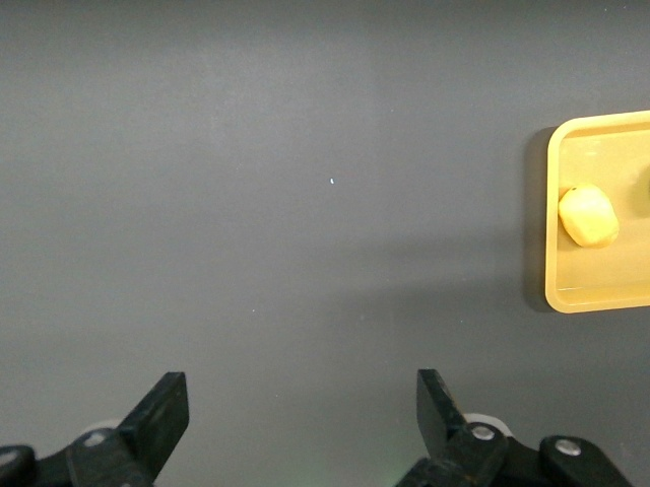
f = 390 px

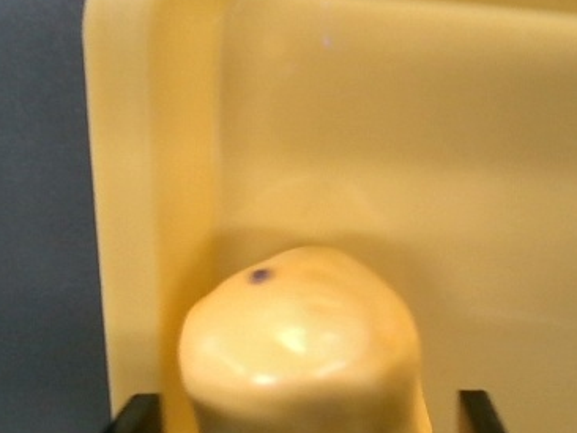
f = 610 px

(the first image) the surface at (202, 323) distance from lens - 58.8 centimetres
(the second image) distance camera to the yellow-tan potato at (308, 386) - 14.5 centimetres
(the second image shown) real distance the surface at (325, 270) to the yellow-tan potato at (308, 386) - 2.9 centimetres
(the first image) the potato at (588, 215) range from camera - 49.8 centimetres
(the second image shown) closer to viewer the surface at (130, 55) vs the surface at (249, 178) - the surface at (130, 55)
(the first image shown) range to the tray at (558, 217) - 54.2 centimetres
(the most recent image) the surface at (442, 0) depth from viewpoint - 15.1 centimetres
